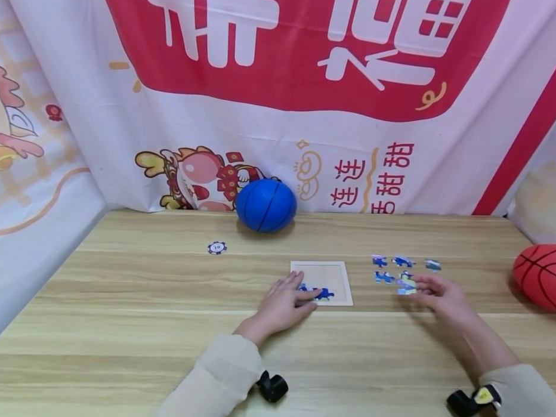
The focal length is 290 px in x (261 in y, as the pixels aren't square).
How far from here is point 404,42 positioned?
0.475 meters

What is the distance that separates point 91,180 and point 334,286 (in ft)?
1.960

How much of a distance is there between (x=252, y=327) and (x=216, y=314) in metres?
0.096

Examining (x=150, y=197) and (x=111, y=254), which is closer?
(x=111, y=254)

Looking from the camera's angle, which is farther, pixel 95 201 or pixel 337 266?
pixel 95 201

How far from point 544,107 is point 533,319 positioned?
0.453 metres

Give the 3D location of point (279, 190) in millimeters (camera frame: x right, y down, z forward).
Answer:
(5, -42, 601)

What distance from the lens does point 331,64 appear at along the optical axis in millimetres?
517

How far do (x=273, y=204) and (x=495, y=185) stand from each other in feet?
1.777

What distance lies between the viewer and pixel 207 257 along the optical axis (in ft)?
1.979

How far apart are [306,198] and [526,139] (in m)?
0.500

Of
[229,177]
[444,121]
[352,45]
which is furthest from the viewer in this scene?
[229,177]

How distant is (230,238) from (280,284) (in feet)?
0.605

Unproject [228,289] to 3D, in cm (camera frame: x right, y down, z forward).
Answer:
(-9.0, 16.5, 53.6)

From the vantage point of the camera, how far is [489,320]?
47.4 centimetres

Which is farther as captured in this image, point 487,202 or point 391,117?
point 487,202

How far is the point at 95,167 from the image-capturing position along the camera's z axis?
2.117ft

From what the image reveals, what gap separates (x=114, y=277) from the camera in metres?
0.566

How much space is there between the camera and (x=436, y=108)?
1.832 feet

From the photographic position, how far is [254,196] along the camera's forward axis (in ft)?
1.966

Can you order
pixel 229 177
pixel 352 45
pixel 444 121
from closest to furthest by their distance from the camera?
pixel 352 45, pixel 444 121, pixel 229 177

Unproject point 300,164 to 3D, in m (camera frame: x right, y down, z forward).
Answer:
(0.053, -0.113, 0.653)

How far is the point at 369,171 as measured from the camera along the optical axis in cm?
66.7
